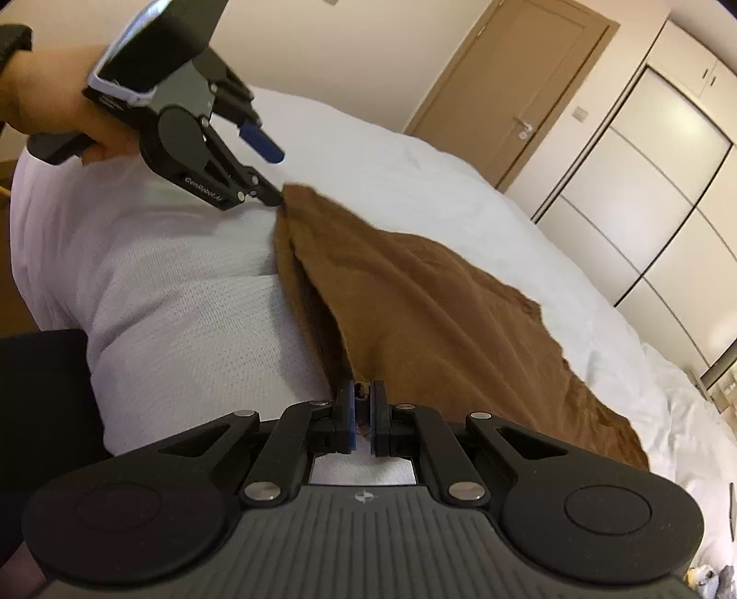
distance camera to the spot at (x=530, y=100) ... 5.8 ft
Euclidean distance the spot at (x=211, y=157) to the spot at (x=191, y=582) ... 0.7 ft
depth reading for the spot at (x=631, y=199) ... 5.2 ft
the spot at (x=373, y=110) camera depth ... 6.6 ft
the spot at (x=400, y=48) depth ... 5.5 ft
